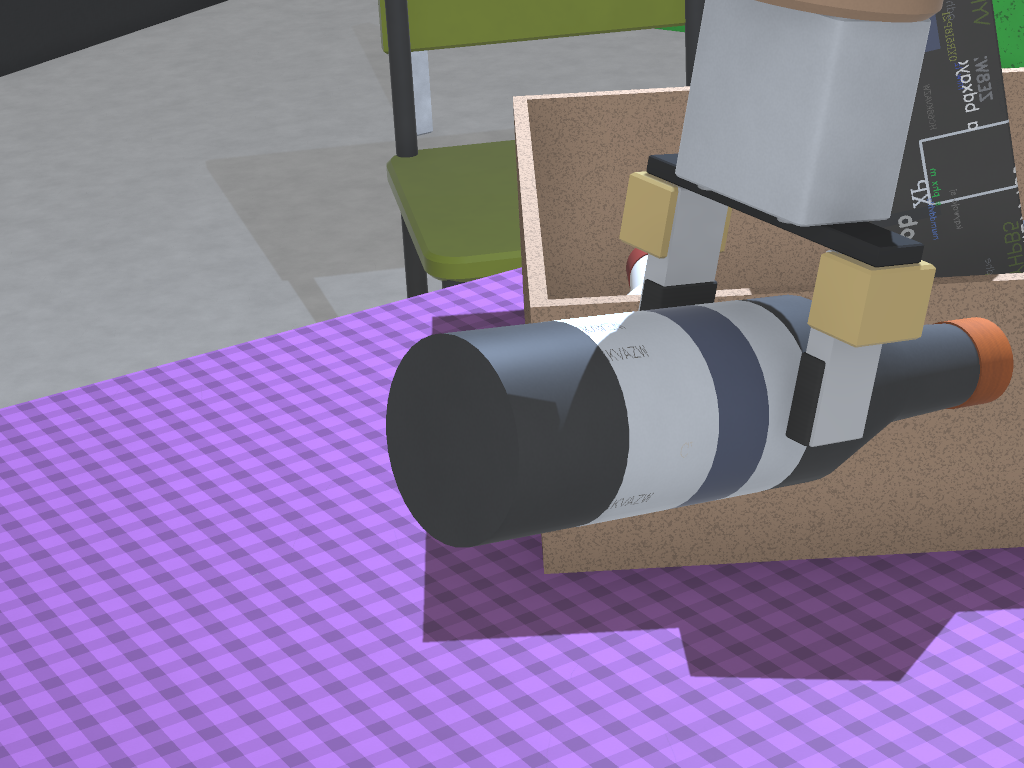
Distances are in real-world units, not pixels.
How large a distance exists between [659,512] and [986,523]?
0.137 meters

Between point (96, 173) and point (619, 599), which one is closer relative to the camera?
point (619, 599)

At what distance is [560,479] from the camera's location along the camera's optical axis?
1.933ft

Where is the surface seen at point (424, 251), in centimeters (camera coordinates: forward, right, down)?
(242.3, -9.8, -14.9)

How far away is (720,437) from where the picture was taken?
626 mm

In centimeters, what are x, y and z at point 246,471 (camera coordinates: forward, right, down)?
(100.9, -12.4, 4.1)

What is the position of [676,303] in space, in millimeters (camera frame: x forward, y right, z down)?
(683, 52, -25)

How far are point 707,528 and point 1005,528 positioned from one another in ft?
0.408

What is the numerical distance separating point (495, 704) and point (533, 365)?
0.256 meters

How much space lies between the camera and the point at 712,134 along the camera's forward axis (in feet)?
2.108

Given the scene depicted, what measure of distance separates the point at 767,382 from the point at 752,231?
0.527m

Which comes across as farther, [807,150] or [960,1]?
[960,1]

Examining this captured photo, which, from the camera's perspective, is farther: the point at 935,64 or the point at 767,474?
the point at 935,64

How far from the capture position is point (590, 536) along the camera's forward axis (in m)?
0.896

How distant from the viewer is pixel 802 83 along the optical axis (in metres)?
0.613

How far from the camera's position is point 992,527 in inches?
35.39

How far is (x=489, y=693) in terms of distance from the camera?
2.688ft

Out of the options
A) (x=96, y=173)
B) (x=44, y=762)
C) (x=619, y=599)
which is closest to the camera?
(x=44, y=762)

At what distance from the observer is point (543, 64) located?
4832 millimetres

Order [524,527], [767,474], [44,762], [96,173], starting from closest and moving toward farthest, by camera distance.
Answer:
[524,527]
[767,474]
[44,762]
[96,173]

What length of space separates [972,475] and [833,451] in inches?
9.57

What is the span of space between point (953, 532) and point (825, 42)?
1.141ft

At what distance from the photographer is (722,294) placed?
85.7 centimetres
